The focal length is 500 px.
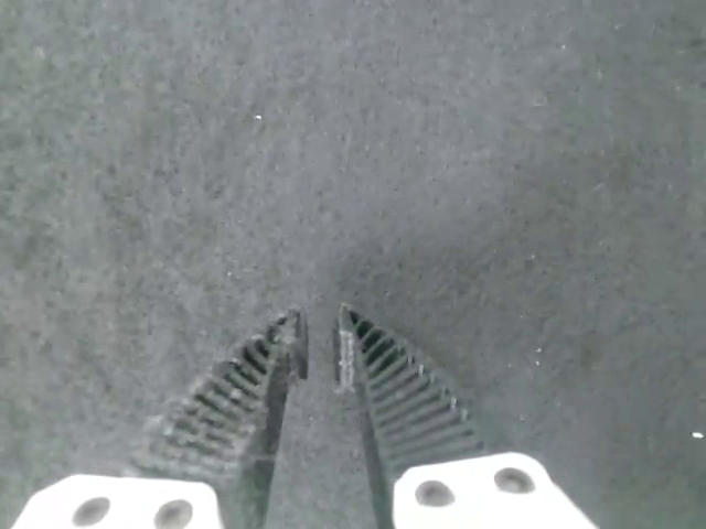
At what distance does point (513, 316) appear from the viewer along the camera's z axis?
138mm

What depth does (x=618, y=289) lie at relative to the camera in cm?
13.8

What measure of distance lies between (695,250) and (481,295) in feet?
0.194

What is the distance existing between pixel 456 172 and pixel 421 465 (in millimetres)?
80

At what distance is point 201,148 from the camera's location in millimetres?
134

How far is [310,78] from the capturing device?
0.132 metres

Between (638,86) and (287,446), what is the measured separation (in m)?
0.136

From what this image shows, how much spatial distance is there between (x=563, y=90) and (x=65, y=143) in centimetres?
13.2

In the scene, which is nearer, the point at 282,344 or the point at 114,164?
the point at 282,344

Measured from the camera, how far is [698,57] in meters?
0.131

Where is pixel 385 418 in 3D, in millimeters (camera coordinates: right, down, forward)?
(7, 30, 92)

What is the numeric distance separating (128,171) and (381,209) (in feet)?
0.224

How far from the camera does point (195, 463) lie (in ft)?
0.263

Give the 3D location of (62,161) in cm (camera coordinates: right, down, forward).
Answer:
(-7.6, -2.6, 13.4)

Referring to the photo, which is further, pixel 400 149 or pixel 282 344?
pixel 400 149

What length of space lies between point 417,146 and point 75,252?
9.7 cm

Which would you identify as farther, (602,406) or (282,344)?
(602,406)

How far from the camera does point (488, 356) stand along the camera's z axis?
14.0 cm

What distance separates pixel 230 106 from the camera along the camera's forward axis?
0.435 feet

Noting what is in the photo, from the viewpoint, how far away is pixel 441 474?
77 mm

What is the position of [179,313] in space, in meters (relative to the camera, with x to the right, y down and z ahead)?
(-0.046, 0.016, 0.138)
